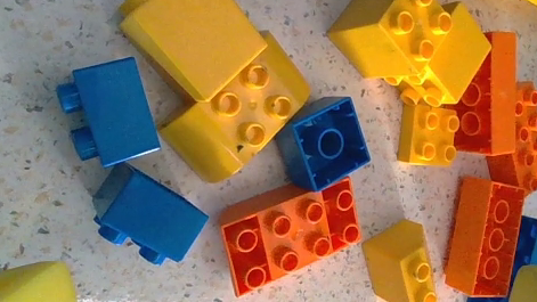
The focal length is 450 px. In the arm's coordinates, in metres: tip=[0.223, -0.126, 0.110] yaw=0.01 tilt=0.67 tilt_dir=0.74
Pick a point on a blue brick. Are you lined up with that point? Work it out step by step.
Blue brick: at (137, 209)
Where the gripper would land if lowered straight down: (189, 215)
Gap right in the image ~ -0.018 m
Gap up in the image ~ 0.004 m
Image right, in the arm's axes = (cos(yaw), sin(yaw)) = (cos(0.01), sin(0.01)) = (1.000, 0.010)
Image up, in the arm's axes = (-sin(yaw), cos(yaw)) = (-0.010, 1.000)
Move = gap right * image right + gap up * image up = -0.018 * (1.000, 0.010) + 0.004 * (-0.010, 1.000) = (-0.018, 0.004) m
Target = tip + move = (0.223, -0.126) + (-0.018, 0.004) = (0.205, -0.122) m
Length of the move = sqrt((-0.018)**2 + 0.004**2) = 0.018 m
Lined up (within 0.02 m)? 0.018 < 0.02, so yes
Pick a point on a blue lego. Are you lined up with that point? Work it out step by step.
Blue lego: at (106, 90)
Where the gripper would land if lowered straight down: (189, 215)
Gap right in the image ~ -0.027 m
Gap up in the image ~ 0.042 m
Image right, in the arm's axes = (cos(yaw), sin(yaw)) = (cos(0.01), sin(0.01)) = (1.000, 0.010)
Image up, in the arm's axes = (-sin(yaw), cos(yaw)) = (-0.010, 1.000)
Move = gap right * image right + gap up * image up = -0.027 * (1.000, 0.010) + 0.042 * (-0.010, 1.000) = (-0.027, 0.042) m
Target = tip + move = (0.223, -0.126) + (-0.027, 0.042) = (0.196, -0.084) m
Length of the move = sqrt((-0.027)**2 + 0.042**2) = 0.050 m
Lined up (within 0.02 m)? 0.050 >= 0.02, so no
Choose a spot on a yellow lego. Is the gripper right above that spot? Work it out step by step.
Yellow lego: at (397, 258)
Where the gripper would land if lowered straight down: (189, 215)
Gap right in the image ~ 0.101 m
Gap up in the image ~ -0.035 m
Image right, in the arm's axes = (cos(yaw), sin(yaw)) = (cos(0.01), sin(0.01)) = (1.000, 0.010)
Image up, in the arm's axes = (-sin(yaw), cos(yaw)) = (-0.010, 1.000)
Move = gap right * image right + gap up * image up = 0.101 * (1.000, 0.010) + (-0.035) * (-0.010, 1.000) = (0.101, -0.034) m
Target = tip + move = (0.223, -0.126) + (0.101, -0.034) = (0.324, -0.160) m
Length of the move = sqrt(0.101**2 + (-0.034)**2) = 0.107 m
Lined up (within 0.02 m)? 0.107 >= 0.02, so no
